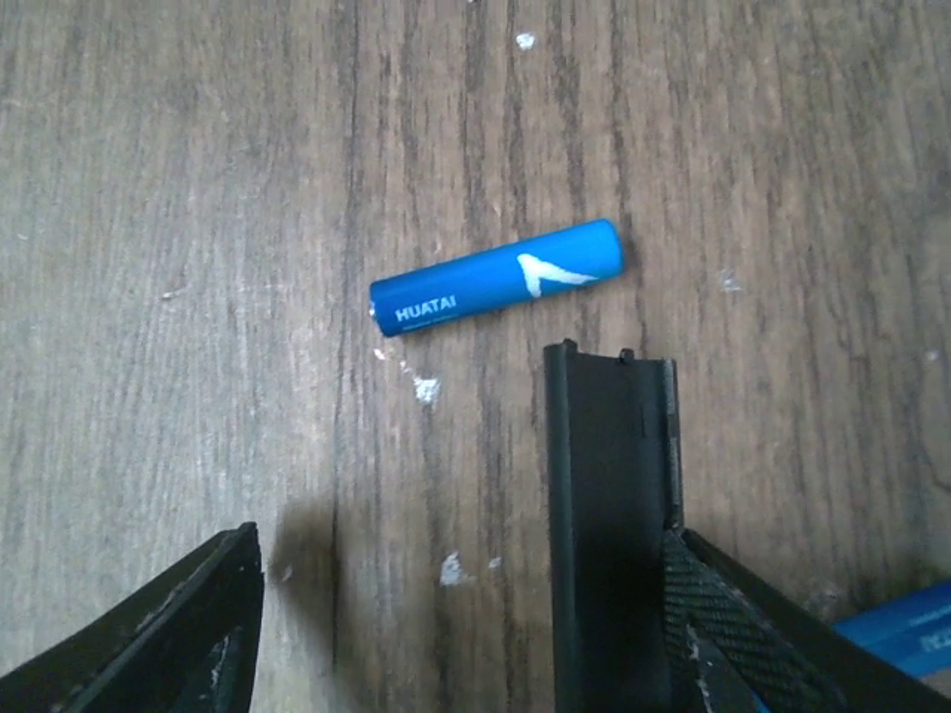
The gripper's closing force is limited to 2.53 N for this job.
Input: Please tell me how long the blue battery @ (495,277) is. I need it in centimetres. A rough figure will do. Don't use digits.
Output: Four centimetres
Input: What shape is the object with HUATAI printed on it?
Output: A cylinder
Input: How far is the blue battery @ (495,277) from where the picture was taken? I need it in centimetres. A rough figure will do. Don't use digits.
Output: Ten centimetres
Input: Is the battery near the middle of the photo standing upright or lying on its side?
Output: Lying on its side
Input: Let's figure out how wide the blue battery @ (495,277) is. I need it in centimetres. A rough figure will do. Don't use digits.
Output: One centimetre
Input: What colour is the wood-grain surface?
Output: Brown
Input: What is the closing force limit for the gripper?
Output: The closing force limit is 2.53 N.
